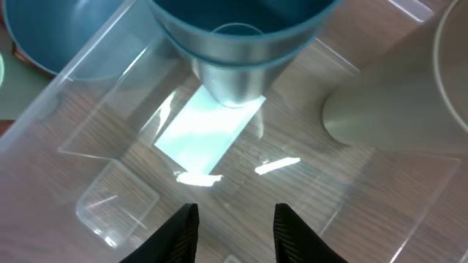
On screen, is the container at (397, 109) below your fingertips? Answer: No.
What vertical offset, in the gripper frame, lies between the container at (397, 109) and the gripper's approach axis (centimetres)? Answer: Offset is 2.4 cm up.
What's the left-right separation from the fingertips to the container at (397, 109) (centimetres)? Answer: Something like 9.8 cm to the right.
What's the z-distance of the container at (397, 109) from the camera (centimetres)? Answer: Looks like 14.0 cm.
